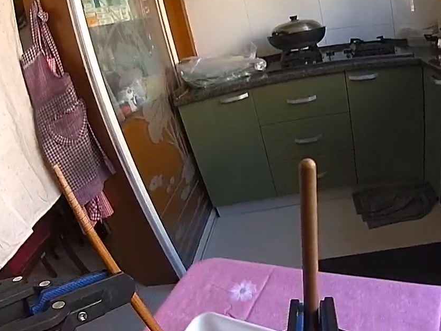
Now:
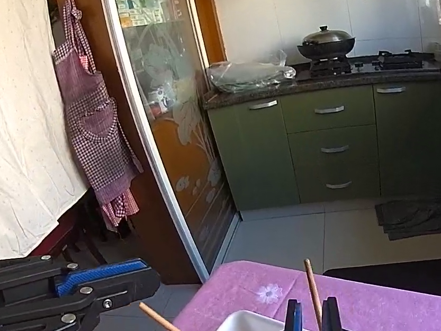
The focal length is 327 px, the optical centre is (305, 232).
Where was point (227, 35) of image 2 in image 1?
[197, 29]
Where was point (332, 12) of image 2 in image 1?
[302, 2]
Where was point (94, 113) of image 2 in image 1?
[63, 115]
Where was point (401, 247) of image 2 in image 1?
[380, 234]
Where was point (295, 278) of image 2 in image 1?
[269, 273]
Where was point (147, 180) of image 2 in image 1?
[120, 181]
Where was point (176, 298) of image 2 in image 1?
[154, 300]
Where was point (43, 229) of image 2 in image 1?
[18, 238]
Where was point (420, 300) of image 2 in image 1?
[400, 289]
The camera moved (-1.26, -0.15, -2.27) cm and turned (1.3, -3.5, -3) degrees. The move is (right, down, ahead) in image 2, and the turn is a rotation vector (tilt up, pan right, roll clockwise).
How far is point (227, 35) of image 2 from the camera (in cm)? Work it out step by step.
In image 1: (197, 29)
Lens distortion: too large to triangulate
Estimated depth ≈ 179.9 cm
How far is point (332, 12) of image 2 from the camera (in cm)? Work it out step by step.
In image 1: (302, 2)
Lens distortion: too large to triangulate
Estimated depth ≈ 169.1 cm
